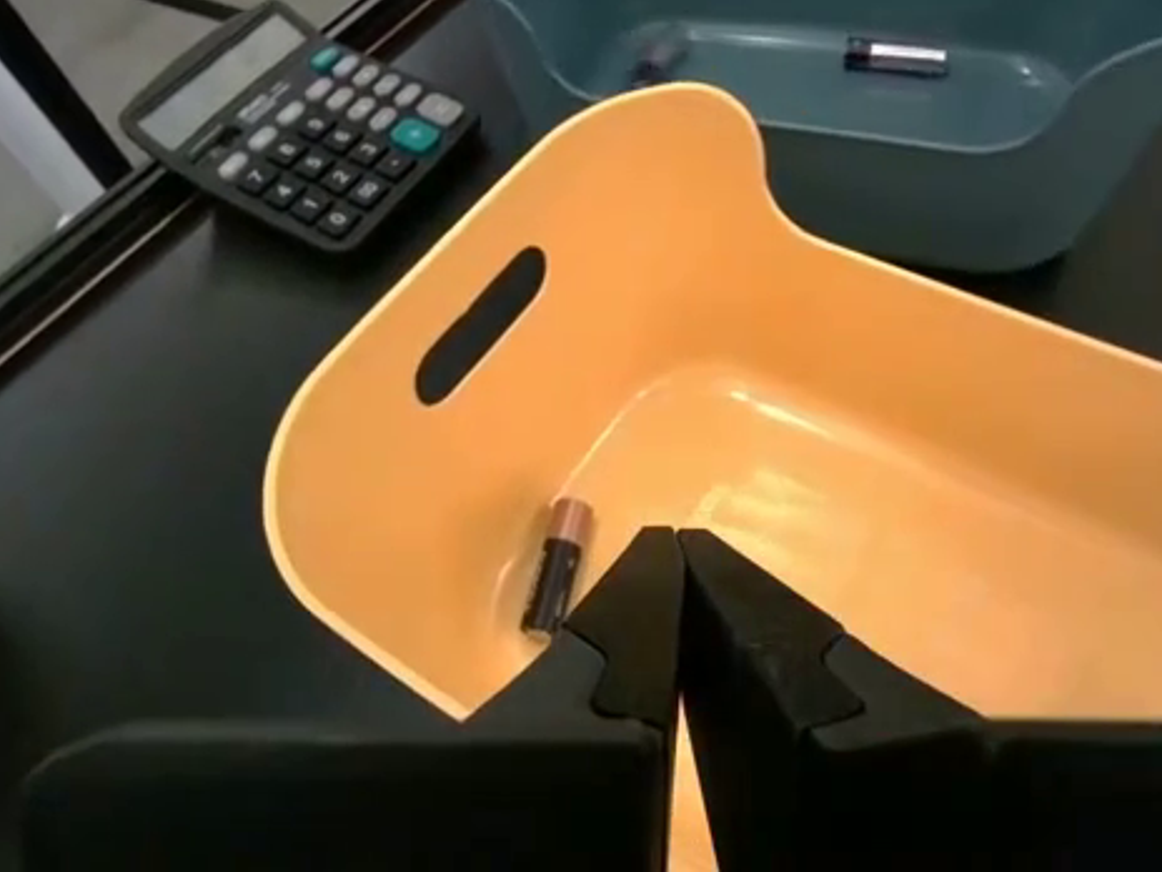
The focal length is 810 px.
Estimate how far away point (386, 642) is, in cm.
21.5
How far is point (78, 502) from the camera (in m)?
0.344
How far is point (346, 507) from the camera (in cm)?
20.8
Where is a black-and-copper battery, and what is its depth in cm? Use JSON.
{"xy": [567, 542], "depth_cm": 29.0}
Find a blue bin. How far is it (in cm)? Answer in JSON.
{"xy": [950, 171], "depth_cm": 30.1}
